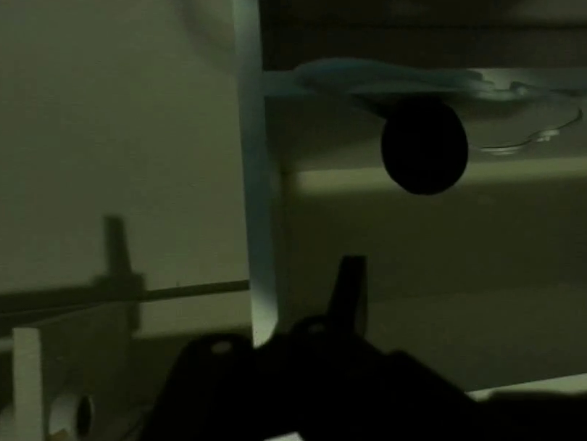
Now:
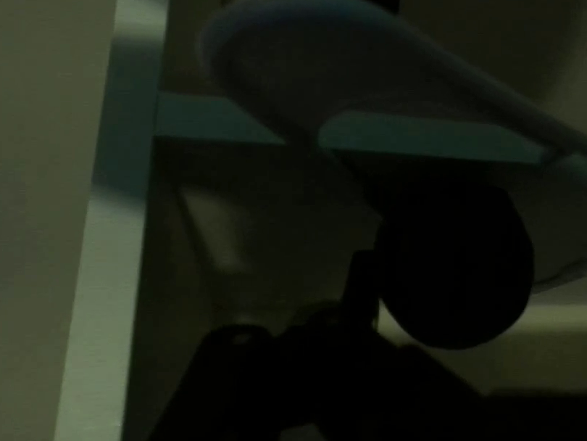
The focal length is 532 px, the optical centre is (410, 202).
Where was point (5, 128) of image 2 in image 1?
[107, 41]
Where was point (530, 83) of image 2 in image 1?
out of view
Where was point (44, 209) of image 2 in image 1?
[146, 103]
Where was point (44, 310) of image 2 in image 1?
[161, 178]
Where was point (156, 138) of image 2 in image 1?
[265, 97]
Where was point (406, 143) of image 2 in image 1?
[393, 87]
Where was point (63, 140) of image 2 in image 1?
[150, 48]
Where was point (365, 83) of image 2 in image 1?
[365, 81]
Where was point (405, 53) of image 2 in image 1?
[379, 74]
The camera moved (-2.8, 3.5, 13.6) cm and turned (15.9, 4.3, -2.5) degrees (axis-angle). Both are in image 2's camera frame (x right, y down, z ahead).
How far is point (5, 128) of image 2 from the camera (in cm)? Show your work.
In image 1: (107, 41)
Lens distortion: small
With the camera's turn undone = (107, 41) rotated by (-15.9, -4.3, 2.5) degrees = (72, 176)
Parallax in x = 72 − 5 = 67 px
Pixels from centre = 72 − 410 = -338 px
Depth = (focal length × move right − pixels from centre × move ahead) ÷ parallax = (532 × (-2.8) − (-338) × 13.6) ÷ 67 = (-1489.6 − (-4596.8)) ÷ 67 = 3107.2 ÷ 67 = 46.4 cm
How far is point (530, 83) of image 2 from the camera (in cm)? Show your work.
In image 1: out of view, so can't triangulate
Depth ≈ 47.9 cm
